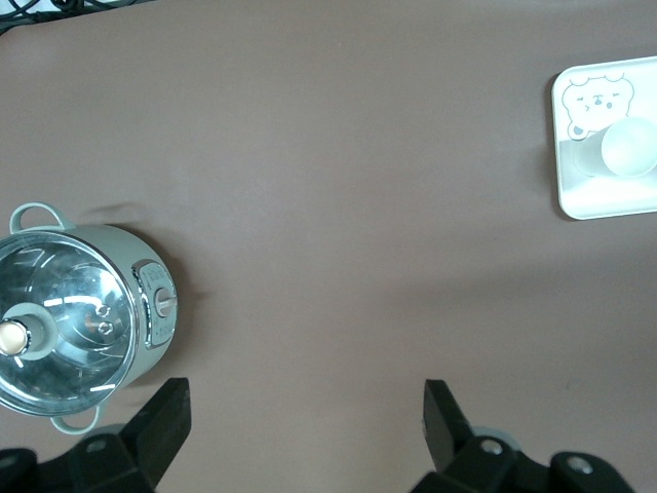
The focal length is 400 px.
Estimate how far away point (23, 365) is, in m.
0.533
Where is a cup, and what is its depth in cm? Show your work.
Position in the image: (621, 151)
Edges: (615, 122), (615, 176)
Size in the image = 176 - 122 = 54 px
True size: about 6.8 cm
Depth = focal length * true size / size in the image = 400 * 6.8 / 54 = 50.4 cm
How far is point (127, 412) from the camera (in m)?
0.649
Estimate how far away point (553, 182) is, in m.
0.594
